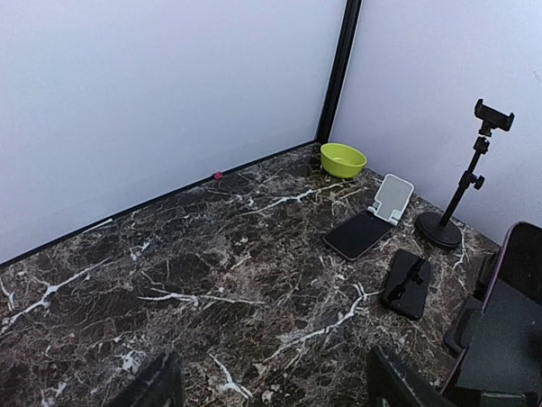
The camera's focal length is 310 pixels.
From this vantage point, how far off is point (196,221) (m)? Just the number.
0.514
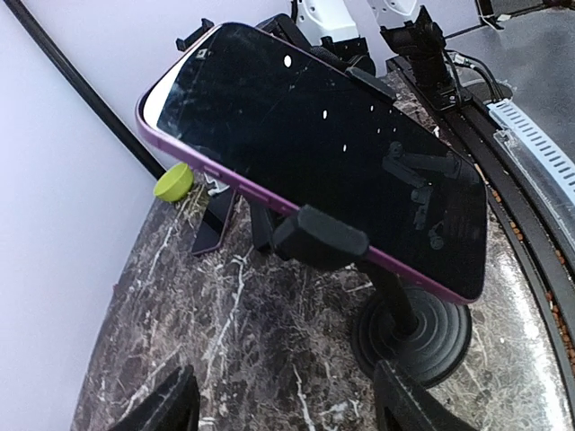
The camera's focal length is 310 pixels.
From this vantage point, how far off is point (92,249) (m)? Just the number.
0.628
